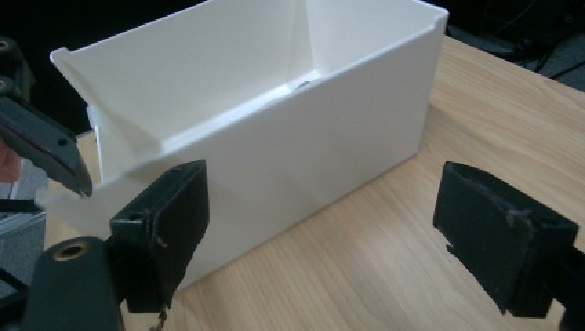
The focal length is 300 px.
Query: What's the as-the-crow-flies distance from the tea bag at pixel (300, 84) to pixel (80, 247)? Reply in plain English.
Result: No tea bag in view, so I can't say.
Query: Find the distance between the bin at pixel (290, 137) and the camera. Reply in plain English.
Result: From where the picture was taken, the bin at pixel (290, 137) is about 209 millimeters away.
